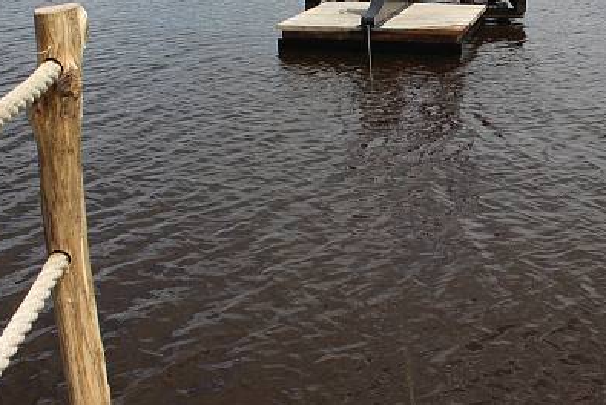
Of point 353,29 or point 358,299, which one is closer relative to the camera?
point 358,299

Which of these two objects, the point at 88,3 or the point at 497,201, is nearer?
the point at 497,201

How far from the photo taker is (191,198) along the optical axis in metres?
8.53

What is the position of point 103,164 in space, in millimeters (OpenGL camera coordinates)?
(-2045, 400, -9549)

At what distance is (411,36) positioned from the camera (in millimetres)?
13987

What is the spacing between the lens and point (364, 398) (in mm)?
5539

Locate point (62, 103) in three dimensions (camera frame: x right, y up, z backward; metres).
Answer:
(-0.68, 0.28, -2.62)

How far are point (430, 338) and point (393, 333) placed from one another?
254 mm

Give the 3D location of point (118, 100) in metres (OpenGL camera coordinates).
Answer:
(-2.39, 1.34, -11.99)

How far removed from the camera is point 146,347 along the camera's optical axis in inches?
241

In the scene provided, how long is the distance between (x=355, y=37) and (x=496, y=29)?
4.27 m

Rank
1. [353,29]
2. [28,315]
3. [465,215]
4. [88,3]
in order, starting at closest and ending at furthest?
[28,315], [465,215], [353,29], [88,3]

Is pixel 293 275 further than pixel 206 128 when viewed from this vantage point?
No

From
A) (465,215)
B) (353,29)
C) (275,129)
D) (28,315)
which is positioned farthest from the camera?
(353,29)

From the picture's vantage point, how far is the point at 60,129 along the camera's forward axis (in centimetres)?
265

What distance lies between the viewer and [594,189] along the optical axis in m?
8.55

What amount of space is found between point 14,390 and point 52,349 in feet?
1.61

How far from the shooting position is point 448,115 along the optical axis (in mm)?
11148

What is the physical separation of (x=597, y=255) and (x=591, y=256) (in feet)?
0.22

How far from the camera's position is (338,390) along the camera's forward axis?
5627 mm

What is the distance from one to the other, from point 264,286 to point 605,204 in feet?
11.2

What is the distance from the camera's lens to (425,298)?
666 centimetres

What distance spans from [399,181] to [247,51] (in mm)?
6627
